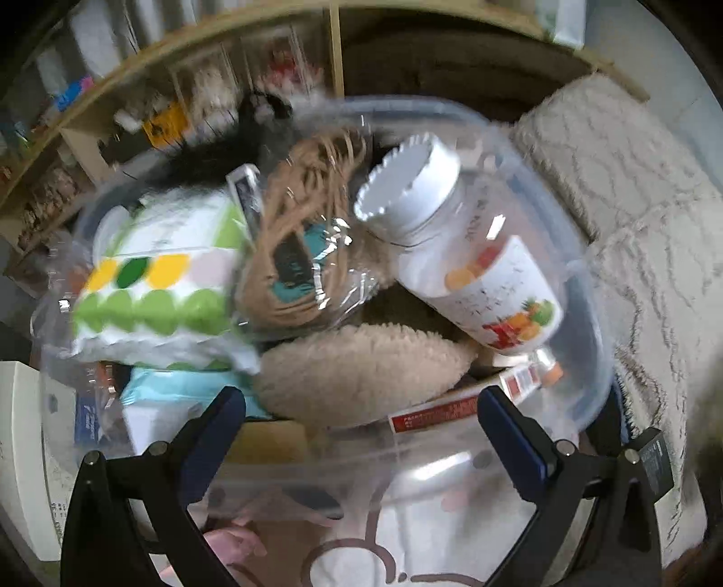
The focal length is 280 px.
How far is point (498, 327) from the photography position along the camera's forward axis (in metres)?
0.116

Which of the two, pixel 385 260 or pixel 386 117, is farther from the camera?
pixel 386 117

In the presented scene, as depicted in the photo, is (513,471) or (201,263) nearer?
(513,471)

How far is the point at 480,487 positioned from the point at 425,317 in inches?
9.25

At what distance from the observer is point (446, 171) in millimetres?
84

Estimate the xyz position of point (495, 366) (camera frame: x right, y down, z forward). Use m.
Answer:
(0.084, 0.035, 0.154)

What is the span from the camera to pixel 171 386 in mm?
133

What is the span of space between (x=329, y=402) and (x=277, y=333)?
0.124 feet

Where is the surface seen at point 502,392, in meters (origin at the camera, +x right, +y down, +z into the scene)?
(0.058, 0.033, 0.097)

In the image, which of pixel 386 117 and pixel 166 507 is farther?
pixel 386 117

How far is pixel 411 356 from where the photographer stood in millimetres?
119

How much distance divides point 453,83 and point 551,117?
0.708 ft

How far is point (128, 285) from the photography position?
10.8 centimetres

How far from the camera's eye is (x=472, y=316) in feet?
0.377

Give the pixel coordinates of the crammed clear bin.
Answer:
(583, 289)

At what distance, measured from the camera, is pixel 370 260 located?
12.4 centimetres

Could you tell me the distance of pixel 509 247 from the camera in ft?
0.295

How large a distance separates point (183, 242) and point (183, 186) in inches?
2.64
